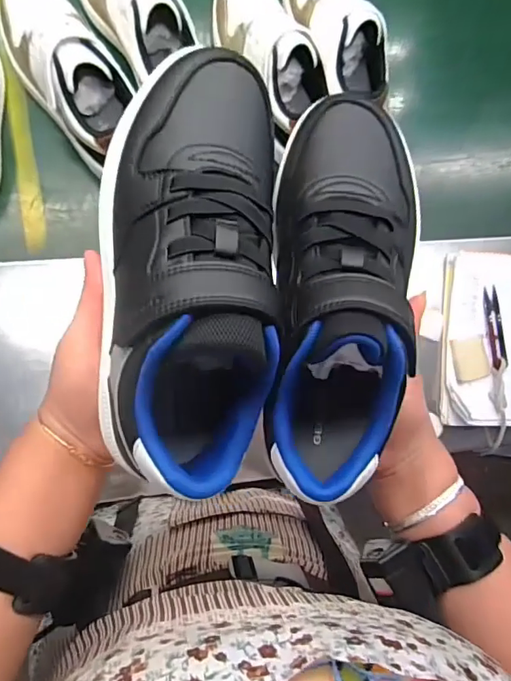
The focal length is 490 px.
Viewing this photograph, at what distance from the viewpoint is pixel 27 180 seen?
573 millimetres

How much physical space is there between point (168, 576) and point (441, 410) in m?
0.415

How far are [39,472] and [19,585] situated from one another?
66 mm

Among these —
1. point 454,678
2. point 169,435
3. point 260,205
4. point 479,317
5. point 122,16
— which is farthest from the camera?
point 479,317

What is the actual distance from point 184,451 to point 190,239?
0.120 meters

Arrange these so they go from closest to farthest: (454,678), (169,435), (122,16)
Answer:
(454,678), (169,435), (122,16)

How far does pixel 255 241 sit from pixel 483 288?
1.571ft

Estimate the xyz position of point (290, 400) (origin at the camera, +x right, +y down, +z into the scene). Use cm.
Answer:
(1.8, 3.2, 25.3)

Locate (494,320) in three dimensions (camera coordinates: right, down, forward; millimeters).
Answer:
(298, -20, 629)

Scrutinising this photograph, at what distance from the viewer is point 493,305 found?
630mm

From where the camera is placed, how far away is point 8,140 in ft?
1.872

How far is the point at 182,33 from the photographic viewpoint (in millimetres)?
554

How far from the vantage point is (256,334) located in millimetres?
225

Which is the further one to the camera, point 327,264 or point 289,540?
point 289,540

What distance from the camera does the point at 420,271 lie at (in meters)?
0.650

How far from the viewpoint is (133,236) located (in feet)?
0.801

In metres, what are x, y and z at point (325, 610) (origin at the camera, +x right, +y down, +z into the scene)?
(0.034, 0.131, 0.223)

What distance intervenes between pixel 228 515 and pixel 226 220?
26.3 centimetres

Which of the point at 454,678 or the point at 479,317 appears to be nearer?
the point at 454,678

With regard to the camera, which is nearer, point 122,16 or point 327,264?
point 327,264

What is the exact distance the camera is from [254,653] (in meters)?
0.180

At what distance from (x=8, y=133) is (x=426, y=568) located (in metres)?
0.592

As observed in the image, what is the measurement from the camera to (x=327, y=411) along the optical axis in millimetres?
296
